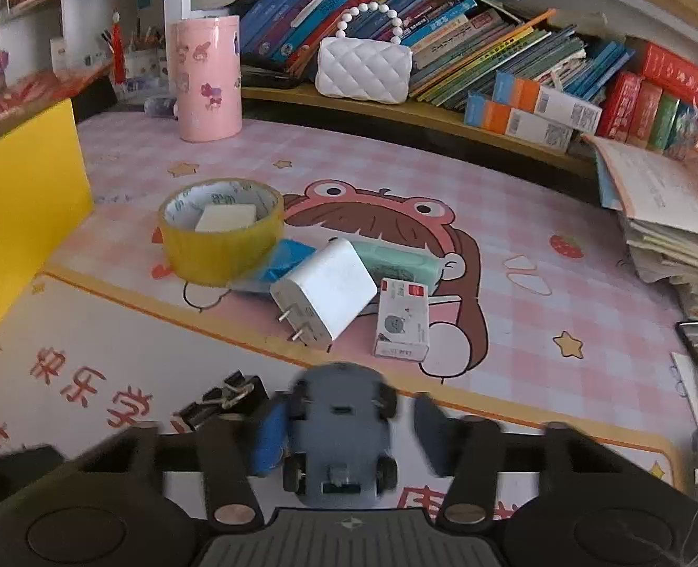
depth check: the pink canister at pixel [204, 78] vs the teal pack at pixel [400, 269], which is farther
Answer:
the pink canister
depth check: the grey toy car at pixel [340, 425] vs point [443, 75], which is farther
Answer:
point [443, 75]
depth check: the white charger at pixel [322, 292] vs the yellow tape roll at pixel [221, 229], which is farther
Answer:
the yellow tape roll
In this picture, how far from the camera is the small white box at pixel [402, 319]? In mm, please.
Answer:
226 mm
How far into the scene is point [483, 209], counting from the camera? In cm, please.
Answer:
37 cm
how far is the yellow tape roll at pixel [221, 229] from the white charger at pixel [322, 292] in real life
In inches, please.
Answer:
4 in
